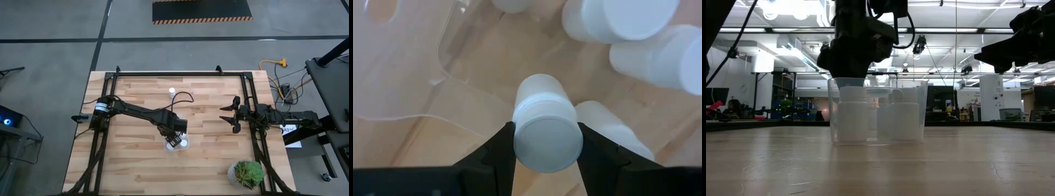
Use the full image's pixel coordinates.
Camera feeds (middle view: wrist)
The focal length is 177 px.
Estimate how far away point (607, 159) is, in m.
0.067
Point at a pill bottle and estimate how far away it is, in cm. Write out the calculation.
Pixel: (547, 131)
Edge pixels: (515, 124), (577, 122)
Size in pixels = √((577 − 515)² + (124 − 122)²) = 62 px
Physical size ≈ 3.2 cm
Depth = focal length × physical size / size in pixels = 177 × 3.2 / 62 = 9.1 cm
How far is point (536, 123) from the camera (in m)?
0.088
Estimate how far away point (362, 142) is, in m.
0.183
